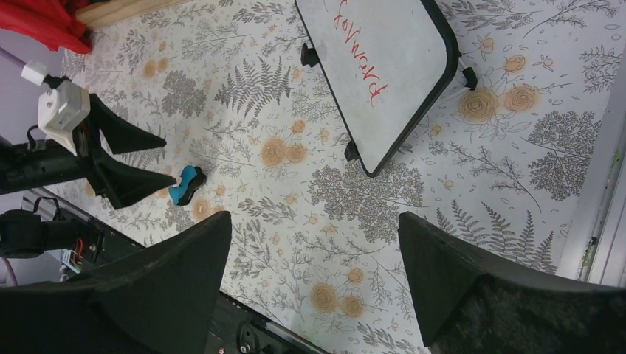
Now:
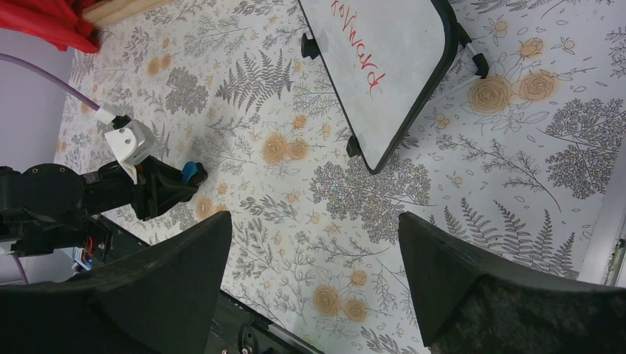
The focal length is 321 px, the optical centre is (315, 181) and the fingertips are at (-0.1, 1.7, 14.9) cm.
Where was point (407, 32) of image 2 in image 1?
[411, 49]
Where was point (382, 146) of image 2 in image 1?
[380, 151]
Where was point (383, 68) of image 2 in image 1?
[385, 80]
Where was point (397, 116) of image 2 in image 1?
[397, 125]
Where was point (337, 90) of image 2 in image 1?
[336, 97]
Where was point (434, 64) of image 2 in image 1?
[436, 79]
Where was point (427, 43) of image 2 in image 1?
[429, 61]
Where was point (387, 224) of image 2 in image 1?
[383, 224]
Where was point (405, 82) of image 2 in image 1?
[407, 94]
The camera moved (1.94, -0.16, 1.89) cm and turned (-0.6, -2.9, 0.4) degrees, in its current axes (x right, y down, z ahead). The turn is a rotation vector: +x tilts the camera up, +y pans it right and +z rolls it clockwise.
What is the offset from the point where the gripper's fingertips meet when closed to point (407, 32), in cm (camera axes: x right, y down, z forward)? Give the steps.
In image 1: (411, 49)
Lens distortion: small
Corrected for the turn = (411, 49) rotated by (0.6, 2.9, -0.4) degrees = (428, 42)
Parallax in x = 428 - 407 = 21 px
Pixels from centre = 428 - 315 = 113 px
Depth = (focal length × move right - pixels from centre × move ahead) / parallax = (321 × 1.94 - 113 × 1.89) / 21 = (622.74 - 213.57) / 21 = 409.17 / 21 = 19.5 cm
Right of the camera = (x - centre x) × depth / focal length = (407 - 315) × 19.5 / 321 = 5.6 cm
Down from the camera = (y - centre y) × depth / focal length = (32 - 181) × 19.5 / 321 = -9.1 cm
From the fingertips = (right, down, depth) - fingertips = (5.6, -9.1, 19.5) - (-0.1, 1.7, 14.9) = (5.7, -10.8, 4.6) cm
Between the fingers? no
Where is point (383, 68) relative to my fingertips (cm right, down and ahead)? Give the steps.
In image 1: (385, 80)
Lens distortion: small
Corrected for the turn = (385, 80) rotated by (0.6, 2.9, -0.4) degrees = (402, 74)
Parallax in x = 402 - 383 = 19 px
Pixels from centre = 402 - 315 = 87 px
Depth = (focal length × move right - pixels from centre × move ahead) / parallax = (321 × 1.94 - 87 × 1.89) / 19 = (622.74 - 164.43) / 19 = 458.31 / 19 = 24.1 cm
Right of the camera = (x - centre x) × depth / focal length = (383 - 315) × 24.1 / 321 = 5.1 cm
Down from the camera = (y - centre y) × depth / focal length = (68 - 181) × 24.1 / 321 = -8.5 cm
From the fingertips = (right, down, depth) - fingertips = (5.1, -8.5, 24.1) - (-0.1, 1.7, 14.9) = (5.2, -10.2, 9.2) cm
Between the fingers? no
